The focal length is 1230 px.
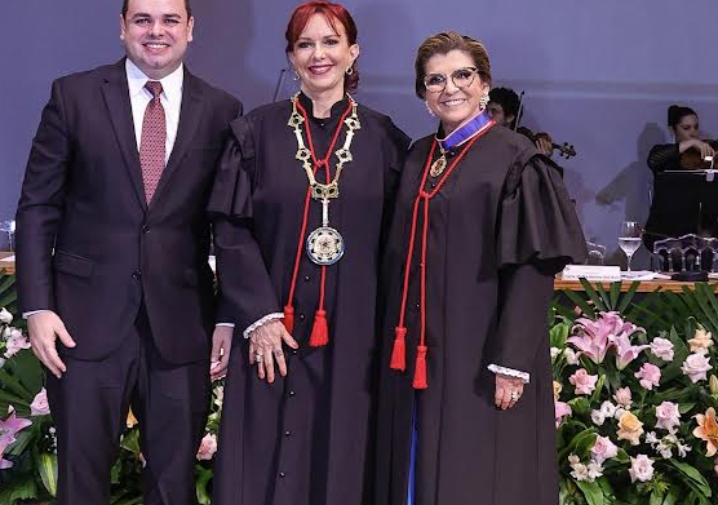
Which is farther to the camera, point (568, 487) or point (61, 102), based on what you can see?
point (568, 487)

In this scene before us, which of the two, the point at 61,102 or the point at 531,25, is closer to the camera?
the point at 61,102

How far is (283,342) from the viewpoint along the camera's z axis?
9.23 ft

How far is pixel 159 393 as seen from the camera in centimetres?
287

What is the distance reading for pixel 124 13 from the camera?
2.85m

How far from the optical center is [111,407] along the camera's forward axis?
2858mm

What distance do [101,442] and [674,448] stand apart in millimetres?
1890

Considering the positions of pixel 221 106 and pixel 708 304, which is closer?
pixel 221 106

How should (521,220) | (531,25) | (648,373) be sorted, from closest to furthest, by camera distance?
(521,220) → (648,373) → (531,25)

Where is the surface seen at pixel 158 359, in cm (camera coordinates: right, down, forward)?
(-45, 24, 286)

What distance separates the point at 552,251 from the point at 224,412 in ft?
2.81

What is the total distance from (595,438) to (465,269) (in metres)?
1.36

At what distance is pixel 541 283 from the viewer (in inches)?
106

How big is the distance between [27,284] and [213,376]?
0.47m

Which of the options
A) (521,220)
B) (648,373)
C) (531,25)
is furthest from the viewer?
(531,25)

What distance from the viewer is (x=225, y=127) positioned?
292 cm

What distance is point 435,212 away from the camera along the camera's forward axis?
2.73 m

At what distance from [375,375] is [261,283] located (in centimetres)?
34

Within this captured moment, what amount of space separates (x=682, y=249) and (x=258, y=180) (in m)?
2.61

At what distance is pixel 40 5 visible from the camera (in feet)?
25.2

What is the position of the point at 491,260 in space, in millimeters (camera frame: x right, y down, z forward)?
(294, 17, 2732)

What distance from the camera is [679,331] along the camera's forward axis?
4131 millimetres

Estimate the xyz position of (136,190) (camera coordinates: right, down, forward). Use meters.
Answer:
(-0.49, -0.14, 2.82)
